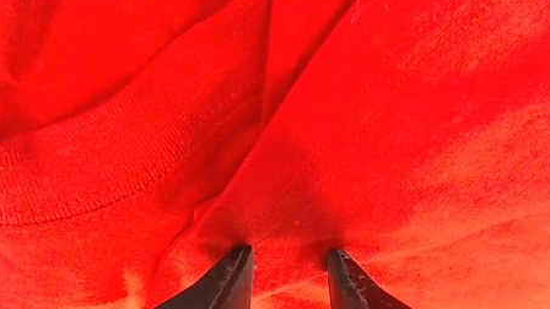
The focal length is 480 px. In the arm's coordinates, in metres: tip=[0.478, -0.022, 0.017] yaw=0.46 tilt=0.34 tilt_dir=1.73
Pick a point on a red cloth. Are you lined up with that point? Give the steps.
Red cloth: at (432, 87)
Going straight down, the gripper lands at: (287, 257)
Gap right in the image ≈ 0.036 m
Gap up in the image ≈ 0.055 m
Image right, in the arm's axes = (cos(yaw), sin(yaw)) = (cos(0.46), sin(0.46)) = (0.896, 0.444)
Image up, in the arm's axes = (-sin(yaw), cos(yaw)) = (-0.444, 0.896)
Move = gap right * image right + gap up * image up = 0.036 * (0.896, 0.444) + 0.055 * (-0.444, 0.896) = (0.008, 0.065) m
Goal = tip + move = (0.478, -0.022) + (0.008, 0.065) = (0.486, 0.043) m
Distance to move = sqrt(0.008^2 + 0.065^2) = 0.065 m
Lined up (within 0.02 m)? 0.065 >= 0.02, so no
